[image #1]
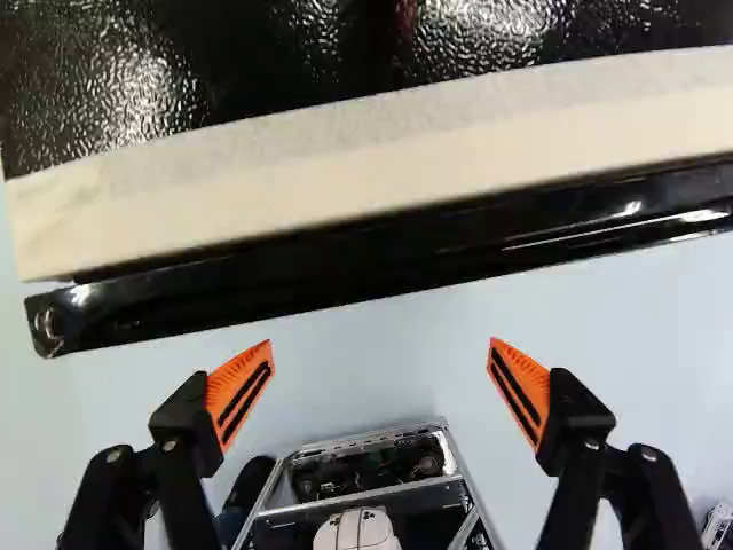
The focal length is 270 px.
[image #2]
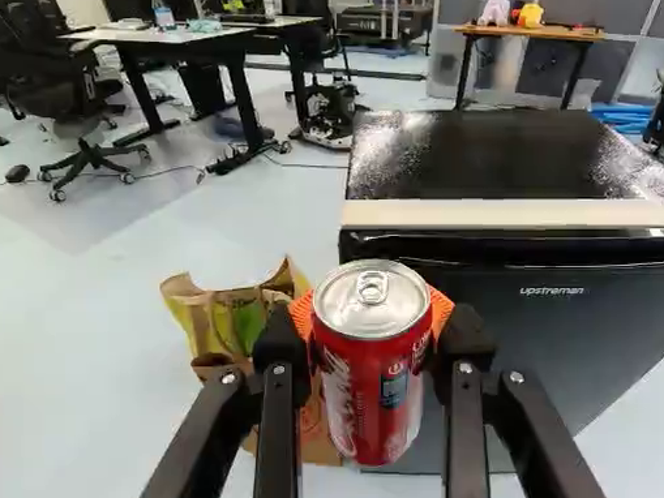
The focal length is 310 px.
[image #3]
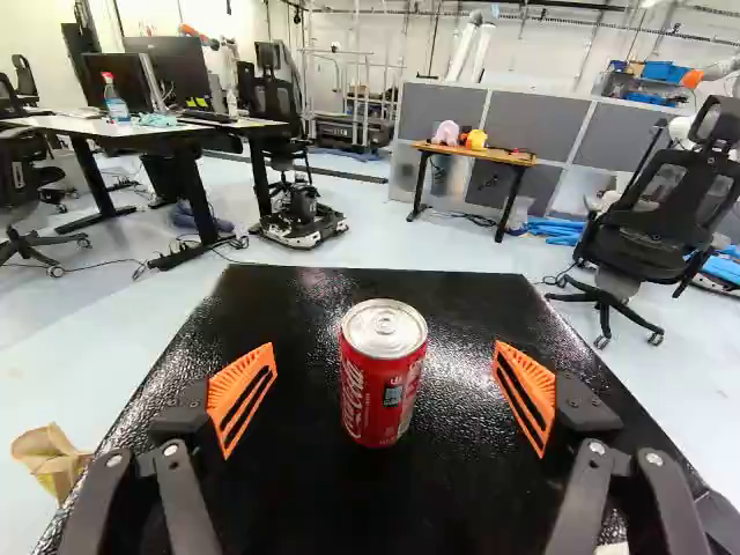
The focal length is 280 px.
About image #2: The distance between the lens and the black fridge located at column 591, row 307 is 0.322 m.
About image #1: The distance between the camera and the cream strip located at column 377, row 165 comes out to 0.131 m.
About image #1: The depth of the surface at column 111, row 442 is 0.957 m.
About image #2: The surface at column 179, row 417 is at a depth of 1.014 m.
